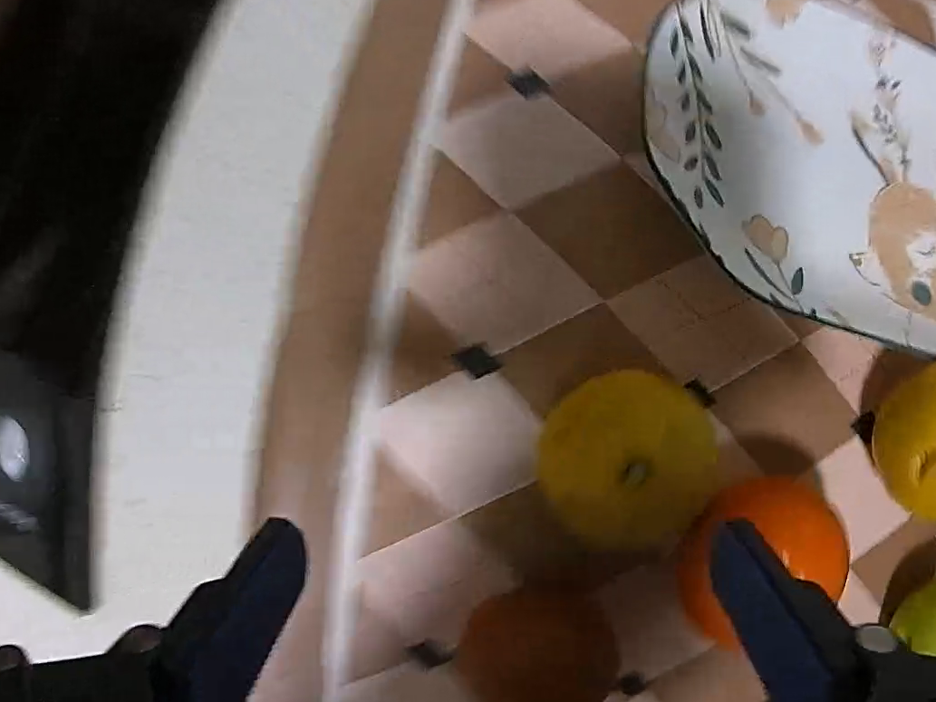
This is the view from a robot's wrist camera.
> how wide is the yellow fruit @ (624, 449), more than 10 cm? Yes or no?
no
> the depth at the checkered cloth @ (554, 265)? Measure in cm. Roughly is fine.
about 21 cm
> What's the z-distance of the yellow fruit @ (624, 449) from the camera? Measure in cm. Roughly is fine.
about 15 cm
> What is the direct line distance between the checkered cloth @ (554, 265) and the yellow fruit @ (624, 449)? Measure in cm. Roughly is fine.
about 9 cm
